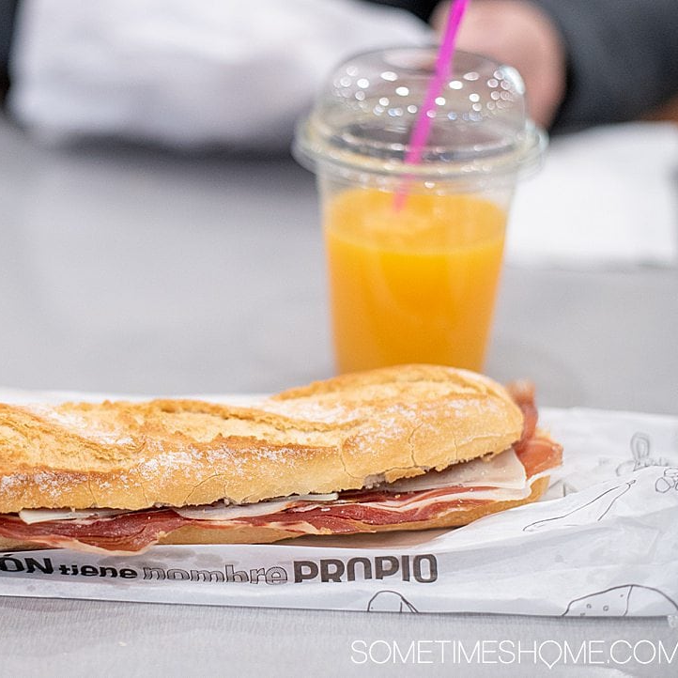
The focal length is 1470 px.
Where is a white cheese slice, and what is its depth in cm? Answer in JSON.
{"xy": [249, 509], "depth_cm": 49.9}
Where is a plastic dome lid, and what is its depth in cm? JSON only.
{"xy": [392, 109], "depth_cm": 57.4}
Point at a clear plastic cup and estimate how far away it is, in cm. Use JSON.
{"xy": [436, 212], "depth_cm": 57.0}
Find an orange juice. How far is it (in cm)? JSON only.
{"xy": [411, 278], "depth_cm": 57.0}
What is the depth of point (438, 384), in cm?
52.5
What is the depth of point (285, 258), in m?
0.749
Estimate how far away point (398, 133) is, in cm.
57.2
